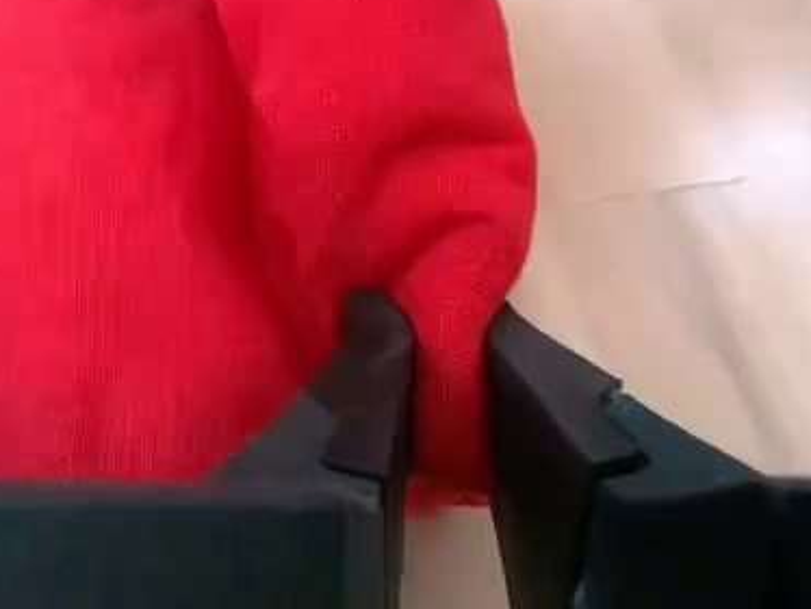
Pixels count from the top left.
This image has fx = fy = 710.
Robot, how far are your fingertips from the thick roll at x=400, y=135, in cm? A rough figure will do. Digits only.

3

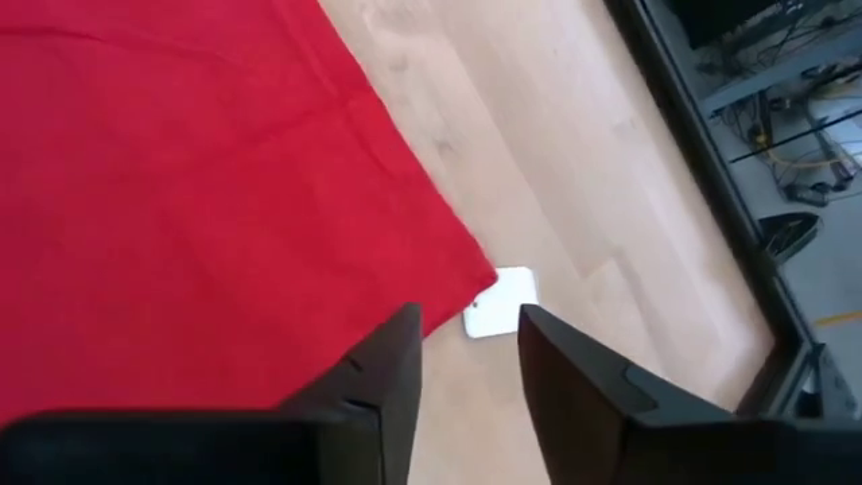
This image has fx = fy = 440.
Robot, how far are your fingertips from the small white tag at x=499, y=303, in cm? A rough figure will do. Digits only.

14

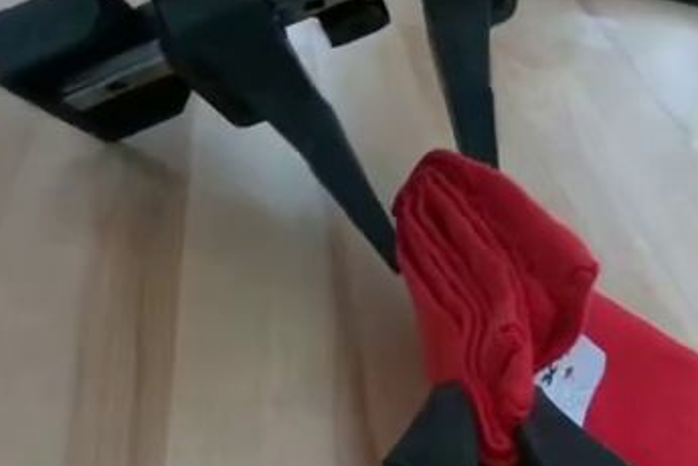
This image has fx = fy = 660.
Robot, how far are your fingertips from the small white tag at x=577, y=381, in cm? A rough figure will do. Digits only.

8

